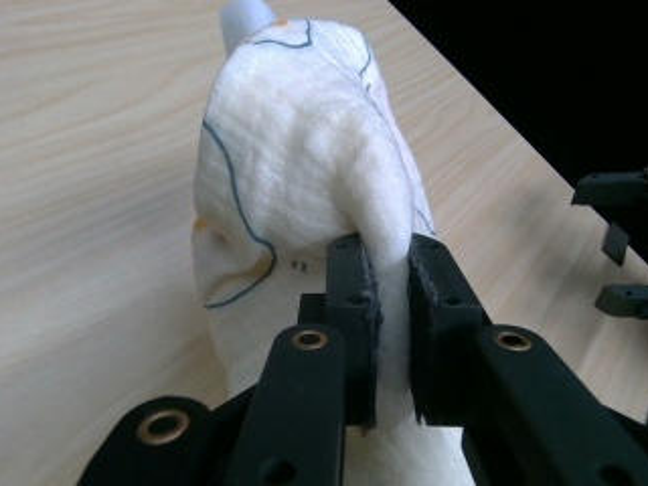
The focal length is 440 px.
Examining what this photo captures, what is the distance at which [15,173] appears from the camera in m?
0.195

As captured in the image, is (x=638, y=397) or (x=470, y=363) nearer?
(x=470, y=363)

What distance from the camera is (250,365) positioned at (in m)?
0.138

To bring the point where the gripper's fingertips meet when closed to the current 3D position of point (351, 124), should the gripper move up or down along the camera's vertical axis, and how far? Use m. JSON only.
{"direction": "up", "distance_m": 0.033}

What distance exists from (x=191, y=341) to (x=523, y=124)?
1.494 ft

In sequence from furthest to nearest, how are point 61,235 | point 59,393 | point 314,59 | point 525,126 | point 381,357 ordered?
1. point 525,126
2. point 61,235
3. point 59,393
4. point 314,59
5. point 381,357

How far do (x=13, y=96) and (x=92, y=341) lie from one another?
129mm

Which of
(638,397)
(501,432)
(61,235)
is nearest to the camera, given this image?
(501,432)

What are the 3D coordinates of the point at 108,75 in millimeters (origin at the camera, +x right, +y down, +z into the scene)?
(-117, -91, 242)

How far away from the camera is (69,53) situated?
23.9 cm

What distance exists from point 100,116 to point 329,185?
0.589 feet

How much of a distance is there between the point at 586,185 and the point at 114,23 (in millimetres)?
311

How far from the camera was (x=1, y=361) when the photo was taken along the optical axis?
15.9 centimetres

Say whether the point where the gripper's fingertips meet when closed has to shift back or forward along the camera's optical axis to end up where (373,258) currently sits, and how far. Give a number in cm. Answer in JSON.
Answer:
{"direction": "back", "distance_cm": 1.9}

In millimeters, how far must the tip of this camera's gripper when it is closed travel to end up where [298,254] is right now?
22

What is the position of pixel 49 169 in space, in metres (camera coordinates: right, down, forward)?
(-0.124, -0.033, 0.202)

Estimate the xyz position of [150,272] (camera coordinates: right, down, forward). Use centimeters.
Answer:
(-7.6, 1.3, 19.7)

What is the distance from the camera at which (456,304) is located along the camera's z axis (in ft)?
0.252

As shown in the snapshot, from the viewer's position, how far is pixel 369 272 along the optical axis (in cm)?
9.0

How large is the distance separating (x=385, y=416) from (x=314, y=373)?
2.9 centimetres

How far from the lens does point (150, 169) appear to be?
22.3 cm

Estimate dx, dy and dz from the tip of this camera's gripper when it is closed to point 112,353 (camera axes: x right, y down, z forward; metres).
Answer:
(-0.098, 0.037, 0.062)

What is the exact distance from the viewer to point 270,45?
112 mm

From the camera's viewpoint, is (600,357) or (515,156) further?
(515,156)

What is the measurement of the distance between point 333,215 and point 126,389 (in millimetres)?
121

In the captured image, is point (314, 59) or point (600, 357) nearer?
point (314, 59)

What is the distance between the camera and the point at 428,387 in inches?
3.15
